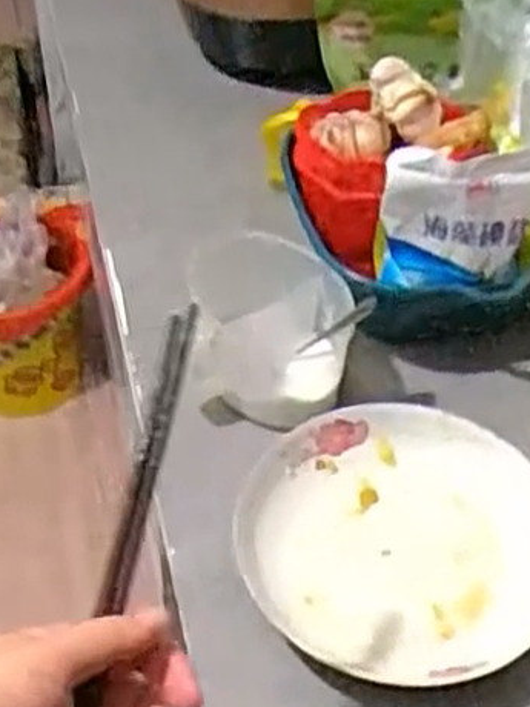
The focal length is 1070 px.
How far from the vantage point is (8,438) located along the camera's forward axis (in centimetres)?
180.3

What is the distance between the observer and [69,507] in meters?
1.786

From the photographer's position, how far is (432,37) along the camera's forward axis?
0.870 m

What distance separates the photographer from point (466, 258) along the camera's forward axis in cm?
69.5

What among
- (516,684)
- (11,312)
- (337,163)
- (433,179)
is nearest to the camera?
(516,684)

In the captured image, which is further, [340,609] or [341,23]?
[341,23]

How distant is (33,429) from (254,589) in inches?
47.75

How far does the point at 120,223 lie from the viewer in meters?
0.869

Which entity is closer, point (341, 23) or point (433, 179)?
point (433, 179)

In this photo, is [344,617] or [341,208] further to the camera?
[341,208]

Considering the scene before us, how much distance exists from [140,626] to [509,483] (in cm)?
32.0

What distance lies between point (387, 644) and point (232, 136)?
452 millimetres

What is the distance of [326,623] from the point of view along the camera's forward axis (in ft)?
2.024

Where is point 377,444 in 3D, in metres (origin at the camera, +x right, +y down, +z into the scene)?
(0.072, 0.060, 0.694)

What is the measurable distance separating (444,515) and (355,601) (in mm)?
81

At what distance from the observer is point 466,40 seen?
75.8 cm

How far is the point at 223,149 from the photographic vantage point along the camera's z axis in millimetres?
879

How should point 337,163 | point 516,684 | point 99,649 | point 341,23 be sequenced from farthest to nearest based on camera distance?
point 341,23, point 337,163, point 516,684, point 99,649

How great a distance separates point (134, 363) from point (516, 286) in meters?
0.272

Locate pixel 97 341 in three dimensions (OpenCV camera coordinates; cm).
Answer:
(-24.5, -1.6, 154.7)

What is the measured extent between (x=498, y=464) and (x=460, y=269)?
128 mm

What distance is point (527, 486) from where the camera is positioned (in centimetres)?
65.3

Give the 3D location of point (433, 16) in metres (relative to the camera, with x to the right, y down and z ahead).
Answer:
(0.129, -0.259, 0.846)
